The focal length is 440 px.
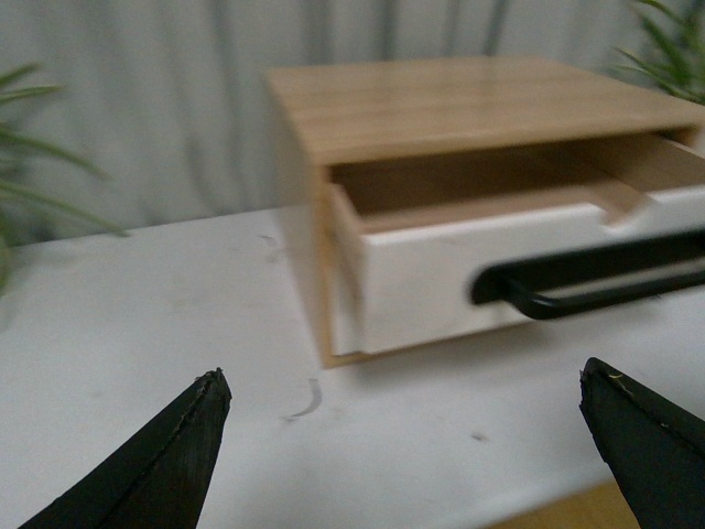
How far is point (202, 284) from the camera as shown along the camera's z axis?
0.501 metres

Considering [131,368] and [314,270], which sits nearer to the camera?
[314,270]

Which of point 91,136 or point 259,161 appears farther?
point 259,161

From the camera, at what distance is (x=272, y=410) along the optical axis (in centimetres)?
36.7

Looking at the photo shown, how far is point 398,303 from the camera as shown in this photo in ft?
0.779

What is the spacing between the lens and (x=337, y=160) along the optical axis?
0.286m

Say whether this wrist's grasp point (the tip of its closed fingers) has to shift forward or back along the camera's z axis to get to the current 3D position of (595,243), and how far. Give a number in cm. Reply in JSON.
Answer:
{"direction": "forward", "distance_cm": 14.9}

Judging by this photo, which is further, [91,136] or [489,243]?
[91,136]

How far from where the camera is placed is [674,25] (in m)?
0.653

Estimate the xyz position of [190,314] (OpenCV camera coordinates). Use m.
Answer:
(-0.171, 0.046, 0.463)

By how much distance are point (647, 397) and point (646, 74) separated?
2.593ft

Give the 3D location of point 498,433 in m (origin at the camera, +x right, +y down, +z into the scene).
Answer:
(0.118, 0.131, 0.352)

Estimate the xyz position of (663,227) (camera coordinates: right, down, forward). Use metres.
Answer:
(0.186, -0.026, 0.259)

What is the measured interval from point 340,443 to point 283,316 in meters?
0.157

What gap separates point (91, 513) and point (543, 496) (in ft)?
1.088

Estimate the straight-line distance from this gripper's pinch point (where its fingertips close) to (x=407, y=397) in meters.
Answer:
0.293

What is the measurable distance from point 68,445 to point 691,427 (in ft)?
1.319

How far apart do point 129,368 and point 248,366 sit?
0.363 feet

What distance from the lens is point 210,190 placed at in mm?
594

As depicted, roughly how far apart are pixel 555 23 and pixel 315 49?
33.0cm

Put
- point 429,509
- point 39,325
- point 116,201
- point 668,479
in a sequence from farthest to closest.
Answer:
point 116,201
point 39,325
point 429,509
point 668,479

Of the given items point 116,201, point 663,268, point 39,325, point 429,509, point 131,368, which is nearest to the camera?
point 663,268

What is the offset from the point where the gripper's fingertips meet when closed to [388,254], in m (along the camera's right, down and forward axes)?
(0.009, -0.030, 0.116)

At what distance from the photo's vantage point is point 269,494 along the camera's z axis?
313 mm

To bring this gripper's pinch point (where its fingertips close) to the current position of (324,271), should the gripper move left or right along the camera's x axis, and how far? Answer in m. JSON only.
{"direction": "left", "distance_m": 0.030}

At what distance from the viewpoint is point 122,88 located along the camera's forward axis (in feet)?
1.604

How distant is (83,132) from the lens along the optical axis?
503 millimetres
